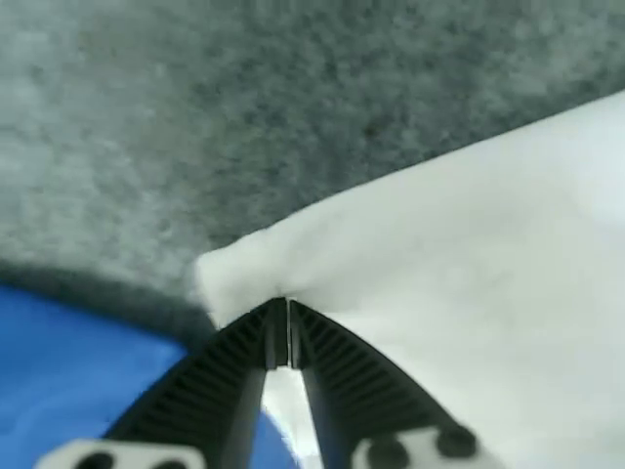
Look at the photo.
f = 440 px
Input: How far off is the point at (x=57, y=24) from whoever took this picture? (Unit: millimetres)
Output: Estimated at 106 mm.
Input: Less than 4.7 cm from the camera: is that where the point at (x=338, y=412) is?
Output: nope
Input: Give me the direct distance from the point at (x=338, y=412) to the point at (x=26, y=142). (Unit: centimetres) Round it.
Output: Best guess: 10 cm.
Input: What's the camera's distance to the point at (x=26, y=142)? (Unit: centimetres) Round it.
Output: The depth is 12 cm.
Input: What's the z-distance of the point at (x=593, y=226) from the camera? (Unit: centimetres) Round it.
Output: That's 12 cm.
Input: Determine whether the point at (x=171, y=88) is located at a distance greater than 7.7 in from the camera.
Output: nope
